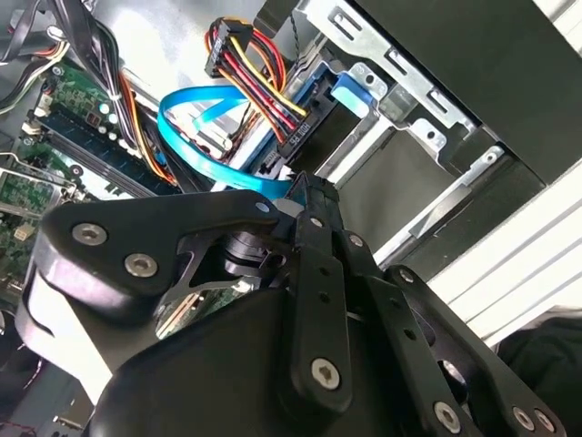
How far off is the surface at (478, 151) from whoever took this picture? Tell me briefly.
The surface at (478, 151) sits 14.5 centimeters from the camera.

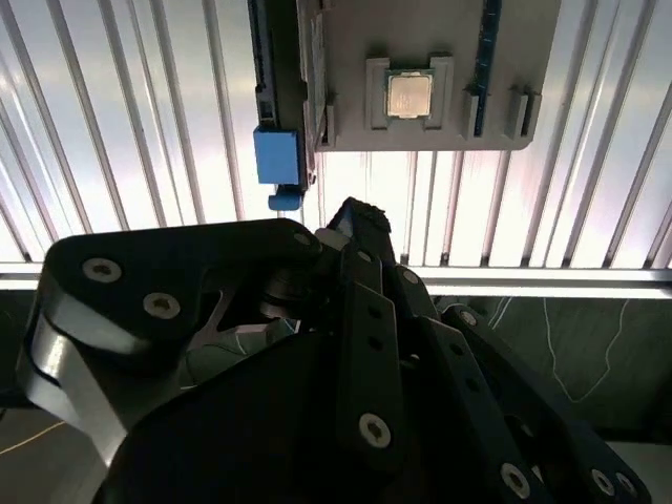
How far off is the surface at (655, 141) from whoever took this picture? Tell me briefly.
The surface at (655, 141) sits 34.5 centimeters from the camera.

